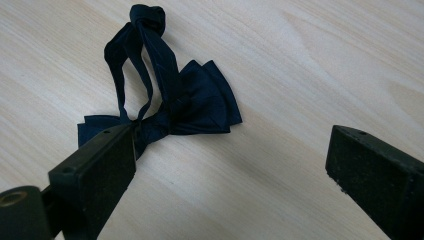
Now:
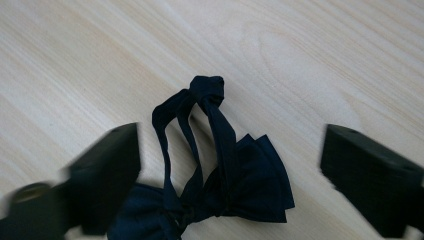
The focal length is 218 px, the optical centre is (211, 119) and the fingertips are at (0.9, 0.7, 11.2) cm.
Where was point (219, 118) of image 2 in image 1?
[155, 40]
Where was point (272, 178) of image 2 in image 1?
[216, 96]
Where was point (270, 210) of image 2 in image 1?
[216, 123]
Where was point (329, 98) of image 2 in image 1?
[271, 20]
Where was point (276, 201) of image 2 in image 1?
[221, 115]
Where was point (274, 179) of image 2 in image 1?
[218, 97]
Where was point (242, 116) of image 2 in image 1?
[190, 47]
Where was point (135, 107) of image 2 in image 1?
[94, 51]
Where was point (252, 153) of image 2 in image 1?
[197, 77]
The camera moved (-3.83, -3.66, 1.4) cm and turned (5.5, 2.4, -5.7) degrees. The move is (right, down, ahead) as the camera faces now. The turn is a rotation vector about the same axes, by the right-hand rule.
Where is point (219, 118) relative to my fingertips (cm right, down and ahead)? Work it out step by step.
In image 1: (155, 40)
Lens distortion: small
With the camera's turn undone = (155, 40) rotated by (-5.5, -2.4, 5.7) degrees = (154, 57)
Parallax in x = 154 - 219 = -65 px
Pixels from centre = 154 - 211 = -57 px
Depth = (focal length × move right - pixels from centre × move ahead) / parallax = (218 × (-3.83) - (-57) × 1.4) / (-65) = (-834.94 - (-79.8)) / (-65) = -755.14 / (-65) = 11.6 cm
Right of the camera = (x - centre x) × depth / focal length = (219 - 211) × 11.6 / 218 = 0.4 cm
Down from the camera = (y - centre y) × depth / focal length = (118 - 119) × 11.6 / 218 = -0.1 cm
Offset = (right, down, depth) - fingertips = (0.4, -0.1, 11.6) - (0.9, 0.7, 11.2) = (-0.5, -0.8, 0.4) cm
Between the fingers? maybe
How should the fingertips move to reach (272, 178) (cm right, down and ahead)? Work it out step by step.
In image 1: (216, 96)
Lens distortion: small
With the camera's turn undone = (216, 96) rotated by (-5.5, -2.4, 5.7) degrees = (208, 117)
Parallax in x = 208 - 272 = -64 px
Pixels from centre = 208 - 211 = -3 px
Depth = (focal length × move right - pixels from centre × move ahead) / parallax = (218 × (-3.83) - (-3) × 1.4) / (-64) = (-834.94 - (-4.2)) / (-64) = -830.74 / (-64) = 13.0 cm
Right of the camera = (x - centre x) × depth / focal length = (272 - 211) × 13.0 / 218 = 3.6 cm
Down from the camera = (y - centre y) × depth / focal length = (178 - 119) × 13.0 / 218 = 3.5 cm
Offset = (right, down, depth) - fingertips = (3.6, 3.5, 13.0) - (0.9, 0.7, 11.2) = (2.7, 2.8, 1.8) cm
Between the fingers? no
